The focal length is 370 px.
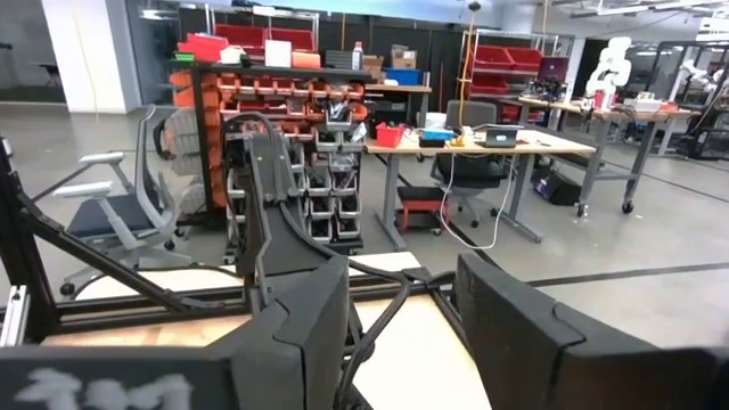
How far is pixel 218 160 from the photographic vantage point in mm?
2540

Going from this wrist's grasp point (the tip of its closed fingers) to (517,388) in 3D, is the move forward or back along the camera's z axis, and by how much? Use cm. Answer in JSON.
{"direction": "back", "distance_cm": 3.8}

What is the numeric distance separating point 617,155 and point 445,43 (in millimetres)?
2574

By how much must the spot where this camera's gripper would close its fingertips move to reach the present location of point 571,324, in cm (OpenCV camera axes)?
(2.5, 0.2, -4.5)

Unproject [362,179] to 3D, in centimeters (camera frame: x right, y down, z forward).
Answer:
(-3.7, -30.7, 407.0)

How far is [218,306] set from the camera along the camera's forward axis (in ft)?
2.302

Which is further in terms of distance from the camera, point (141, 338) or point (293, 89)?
point (293, 89)

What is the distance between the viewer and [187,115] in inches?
96.05

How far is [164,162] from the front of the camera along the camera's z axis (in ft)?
12.183

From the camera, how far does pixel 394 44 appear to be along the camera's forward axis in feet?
16.044

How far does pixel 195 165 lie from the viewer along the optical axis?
2593 mm

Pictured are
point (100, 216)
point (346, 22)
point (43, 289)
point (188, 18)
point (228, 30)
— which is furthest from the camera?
point (346, 22)

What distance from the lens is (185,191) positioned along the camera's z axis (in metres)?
2.622

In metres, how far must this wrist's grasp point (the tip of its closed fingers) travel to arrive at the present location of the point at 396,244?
2.610

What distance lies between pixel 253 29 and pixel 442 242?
9.889 feet

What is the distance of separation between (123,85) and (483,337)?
19.464 ft

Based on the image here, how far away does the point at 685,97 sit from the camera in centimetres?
493.4

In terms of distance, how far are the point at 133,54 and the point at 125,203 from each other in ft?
12.811

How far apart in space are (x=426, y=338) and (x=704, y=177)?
234.54 inches

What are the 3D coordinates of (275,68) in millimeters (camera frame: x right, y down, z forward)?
(-502, -763, 2022)

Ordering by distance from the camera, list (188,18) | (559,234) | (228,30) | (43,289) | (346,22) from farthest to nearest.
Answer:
(346,22) → (188,18) → (228,30) → (559,234) → (43,289)

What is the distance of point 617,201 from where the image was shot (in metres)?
3.829

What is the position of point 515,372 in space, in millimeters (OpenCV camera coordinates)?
(29, 33, 72)

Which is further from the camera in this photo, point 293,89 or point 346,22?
point 346,22

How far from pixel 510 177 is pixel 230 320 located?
3.002 metres

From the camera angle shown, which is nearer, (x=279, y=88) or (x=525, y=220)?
(x=279, y=88)

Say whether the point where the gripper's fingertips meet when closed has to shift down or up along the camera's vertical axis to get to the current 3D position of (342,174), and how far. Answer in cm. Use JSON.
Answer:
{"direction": "up", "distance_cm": 22.8}
